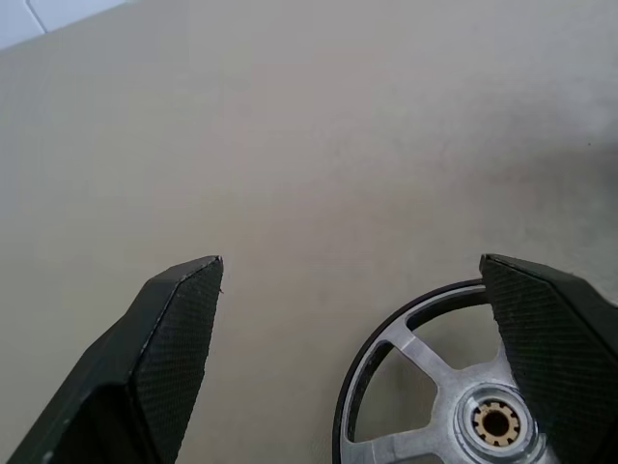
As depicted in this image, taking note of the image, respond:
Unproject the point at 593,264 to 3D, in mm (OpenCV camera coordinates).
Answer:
(104, 11, 137)

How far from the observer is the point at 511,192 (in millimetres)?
165

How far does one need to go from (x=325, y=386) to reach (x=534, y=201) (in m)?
0.116

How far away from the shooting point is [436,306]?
0.127 m

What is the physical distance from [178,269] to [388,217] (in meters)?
0.106

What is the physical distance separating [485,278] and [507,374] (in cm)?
2.7

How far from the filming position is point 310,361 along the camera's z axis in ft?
0.418

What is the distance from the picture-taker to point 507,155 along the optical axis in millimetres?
180

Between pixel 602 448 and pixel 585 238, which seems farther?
pixel 585 238

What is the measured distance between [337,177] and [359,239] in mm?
43

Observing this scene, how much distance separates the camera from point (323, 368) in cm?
12.5

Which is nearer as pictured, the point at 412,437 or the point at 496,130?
the point at 412,437

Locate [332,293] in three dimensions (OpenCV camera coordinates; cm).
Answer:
(0.9, 2.3, 14.6)

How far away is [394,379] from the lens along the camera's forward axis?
0.124 metres

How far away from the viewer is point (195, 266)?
0.288 feet

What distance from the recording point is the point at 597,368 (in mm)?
61

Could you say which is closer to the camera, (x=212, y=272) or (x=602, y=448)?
(x=602, y=448)

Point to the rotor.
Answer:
(425,406)
